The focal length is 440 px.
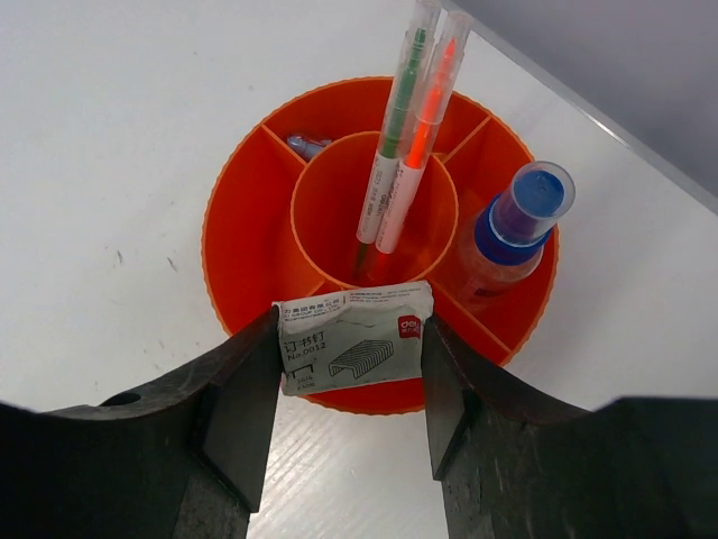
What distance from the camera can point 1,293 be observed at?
28.8 centimetres

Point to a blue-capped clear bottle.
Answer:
[511, 225]

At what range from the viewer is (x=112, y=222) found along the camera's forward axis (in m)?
0.298

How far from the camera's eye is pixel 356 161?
18.4 cm

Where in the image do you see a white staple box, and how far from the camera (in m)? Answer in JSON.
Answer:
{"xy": [353, 338], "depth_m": 0.136}

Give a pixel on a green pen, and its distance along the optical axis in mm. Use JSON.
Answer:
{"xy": [395, 135], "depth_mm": 161}

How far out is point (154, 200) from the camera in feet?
0.985

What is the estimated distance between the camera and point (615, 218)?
0.279 meters

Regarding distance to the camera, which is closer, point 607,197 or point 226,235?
point 226,235

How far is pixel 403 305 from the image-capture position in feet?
0.442

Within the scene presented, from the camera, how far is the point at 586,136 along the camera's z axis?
296 mm

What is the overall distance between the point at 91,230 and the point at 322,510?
23.5 centimetres

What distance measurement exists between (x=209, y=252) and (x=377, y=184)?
0.077m

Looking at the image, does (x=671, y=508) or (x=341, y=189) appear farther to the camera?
(x=341, y=189)

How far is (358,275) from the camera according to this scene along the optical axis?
219mm

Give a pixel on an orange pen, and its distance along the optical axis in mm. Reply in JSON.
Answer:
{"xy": [426, 125], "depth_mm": 154}

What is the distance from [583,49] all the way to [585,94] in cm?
3.7

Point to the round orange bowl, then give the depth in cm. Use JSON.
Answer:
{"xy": [241, 219], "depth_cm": 21.5}

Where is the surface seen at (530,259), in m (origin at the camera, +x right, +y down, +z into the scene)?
(0.056, -0.002, 0.154)

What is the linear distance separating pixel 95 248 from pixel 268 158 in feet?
0.533

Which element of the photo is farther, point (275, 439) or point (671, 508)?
point (275, 439)

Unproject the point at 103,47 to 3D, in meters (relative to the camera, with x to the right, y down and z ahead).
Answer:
(-0.205, -0.169, 0.337)

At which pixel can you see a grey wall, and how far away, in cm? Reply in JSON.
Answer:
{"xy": [628, 67], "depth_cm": 29.6}
